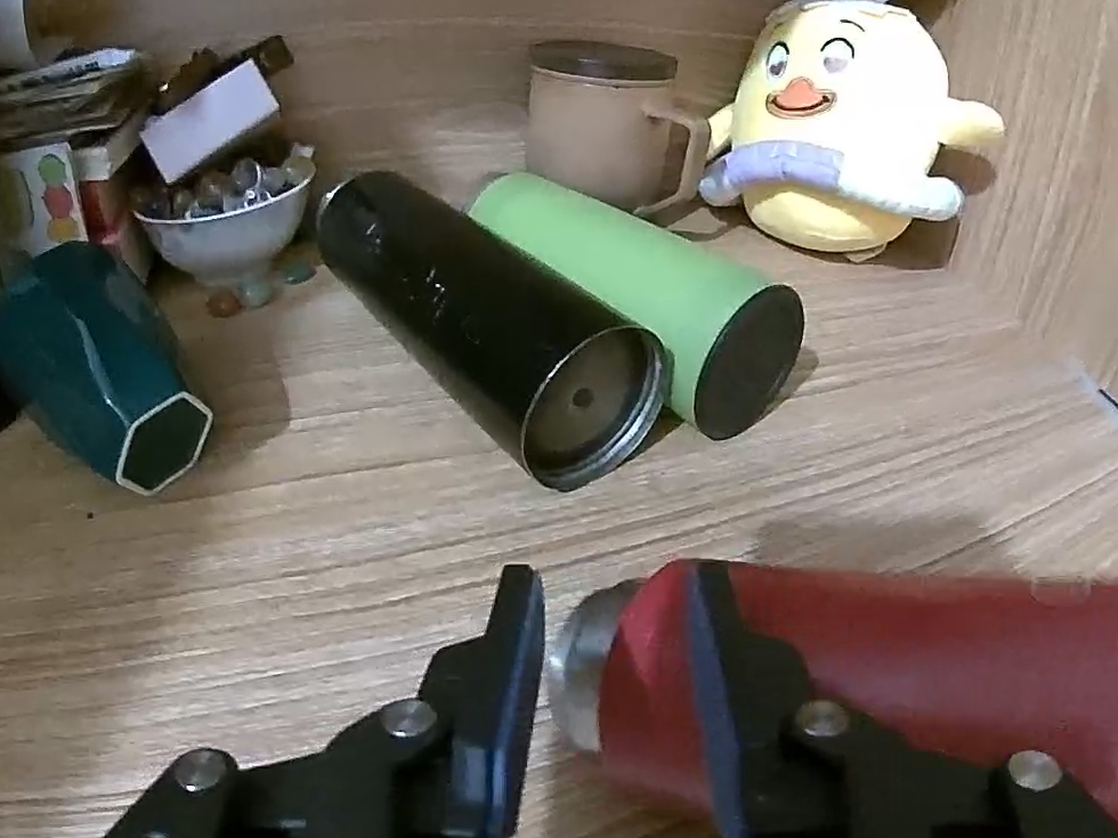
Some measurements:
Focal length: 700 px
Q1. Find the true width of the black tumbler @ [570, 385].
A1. Approximately 57 mm.

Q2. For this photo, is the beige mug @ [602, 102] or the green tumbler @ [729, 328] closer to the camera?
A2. The green tumbler.

